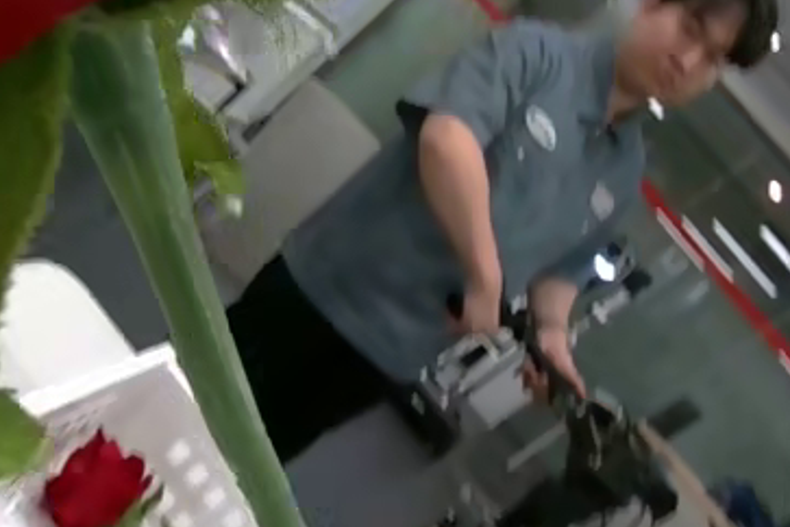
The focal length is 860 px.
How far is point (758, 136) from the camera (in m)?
4.79
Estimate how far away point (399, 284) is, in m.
1.34
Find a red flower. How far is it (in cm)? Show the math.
Location: (92, 488)
Edges: (66, 466), (120, 520)
Size in the image = √((120 - 66)² + (520 - 466)²) = 76 px
Actual size ≈ 5.8 cm
Depth = focal length · actual size / size in the image = 860 · 5.8 / 76 = 65.6 cm
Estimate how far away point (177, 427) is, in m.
0.74
